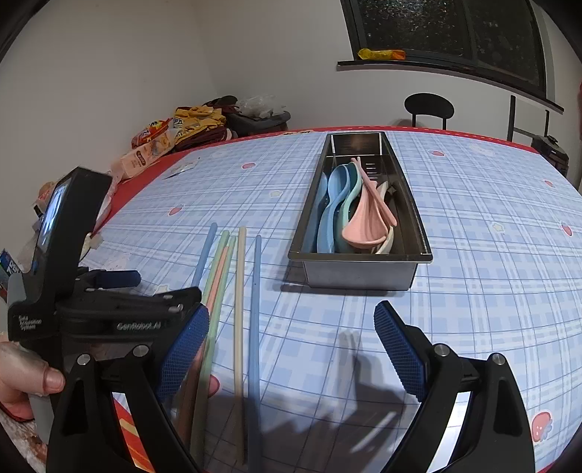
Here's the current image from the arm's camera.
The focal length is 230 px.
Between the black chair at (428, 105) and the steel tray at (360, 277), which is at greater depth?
the black chair
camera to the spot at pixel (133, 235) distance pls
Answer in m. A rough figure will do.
about 0.32 metres
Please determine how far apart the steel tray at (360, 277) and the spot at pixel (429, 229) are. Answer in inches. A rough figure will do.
about 4 inches
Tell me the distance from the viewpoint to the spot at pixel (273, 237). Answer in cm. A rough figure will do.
about 24 centimetres
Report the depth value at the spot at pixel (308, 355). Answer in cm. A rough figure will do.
about 14 centimetres
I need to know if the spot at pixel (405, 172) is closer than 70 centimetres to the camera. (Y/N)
Y
